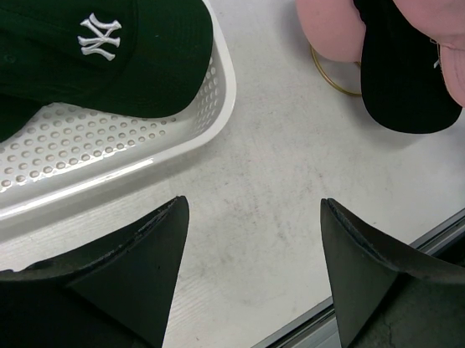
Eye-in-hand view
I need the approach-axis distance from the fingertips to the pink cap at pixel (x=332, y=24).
301 millimeters

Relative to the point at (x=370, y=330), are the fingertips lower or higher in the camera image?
higher

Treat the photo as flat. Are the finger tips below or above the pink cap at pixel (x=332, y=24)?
below

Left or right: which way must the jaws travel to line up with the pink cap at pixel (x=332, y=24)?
right

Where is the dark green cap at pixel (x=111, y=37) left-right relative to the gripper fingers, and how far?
left by 127 millimeters

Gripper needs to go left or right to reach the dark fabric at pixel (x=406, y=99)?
right

